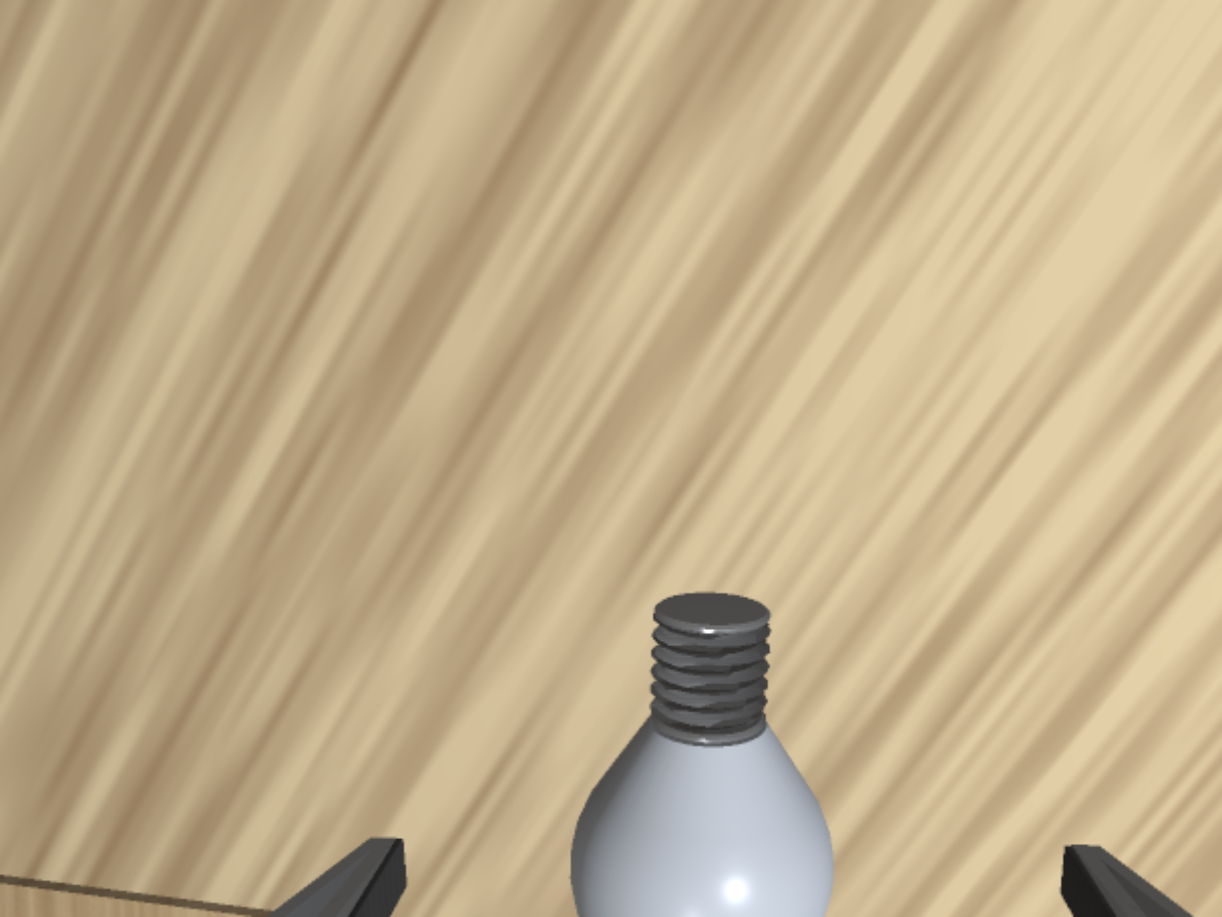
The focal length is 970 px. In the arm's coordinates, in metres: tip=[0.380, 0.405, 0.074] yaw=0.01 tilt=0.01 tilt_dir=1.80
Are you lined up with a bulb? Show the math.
Bulb: pixel (704, 823)
Spot straight below the gripper: (730, 803)
Error right in the image ≈ -0.003 m
Error up in the image ≈ -0.002 m
Image right, in the arm's axes = (cos(yaw), sin(yaw)) = (cos(0.01), sin(0.01)) = (1.000, 0.010)
Image up, in the arm's axes = (-sin(yaw), cos(yaw)) = (-0.010, 1.000)
Move = error right × image right + error up × image up = -0.003 × (1.000, 0.010) + (-0.002) × (-0.010, 1.000) = (-0.003, -0.002) m
Goal = tip + move = (0.380, 0.405) + (-0.003, -0.002) = (0.377, 0.403) m
Length of the move = √((-0.003)² + (-0.002)²) = 0.004 m
Lined up (within 0.02 m)? 0.004 < 0.02, so yes
